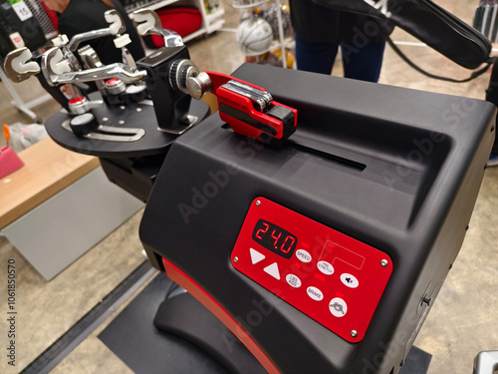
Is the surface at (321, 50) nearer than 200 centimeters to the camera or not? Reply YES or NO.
YES
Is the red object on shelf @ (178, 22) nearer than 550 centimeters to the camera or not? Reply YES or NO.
YES
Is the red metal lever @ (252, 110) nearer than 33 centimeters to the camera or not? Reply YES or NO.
NO
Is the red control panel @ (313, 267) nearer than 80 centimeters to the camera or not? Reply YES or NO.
YES
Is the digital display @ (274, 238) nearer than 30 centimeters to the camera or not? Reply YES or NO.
NO
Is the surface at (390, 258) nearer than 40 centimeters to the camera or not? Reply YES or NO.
NO
